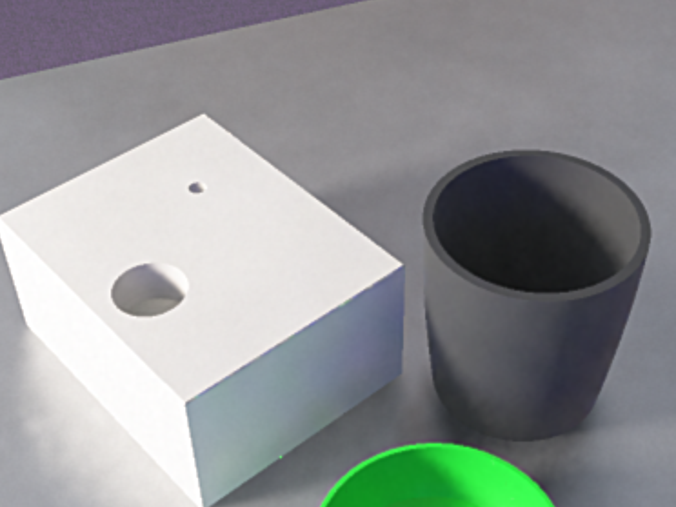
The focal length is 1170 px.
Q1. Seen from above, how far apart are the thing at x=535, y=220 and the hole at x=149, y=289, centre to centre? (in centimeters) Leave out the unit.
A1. 10.5

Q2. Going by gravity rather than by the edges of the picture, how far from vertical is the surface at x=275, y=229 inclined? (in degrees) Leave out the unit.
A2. 90

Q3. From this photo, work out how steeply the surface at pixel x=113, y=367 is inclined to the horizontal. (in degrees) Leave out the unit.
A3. 90

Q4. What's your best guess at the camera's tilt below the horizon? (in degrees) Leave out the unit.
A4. 43

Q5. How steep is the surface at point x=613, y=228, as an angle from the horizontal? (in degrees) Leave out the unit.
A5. 88

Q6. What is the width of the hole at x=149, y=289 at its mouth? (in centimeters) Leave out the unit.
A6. 2.1

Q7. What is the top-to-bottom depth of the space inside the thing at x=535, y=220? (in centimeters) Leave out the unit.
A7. 5.9

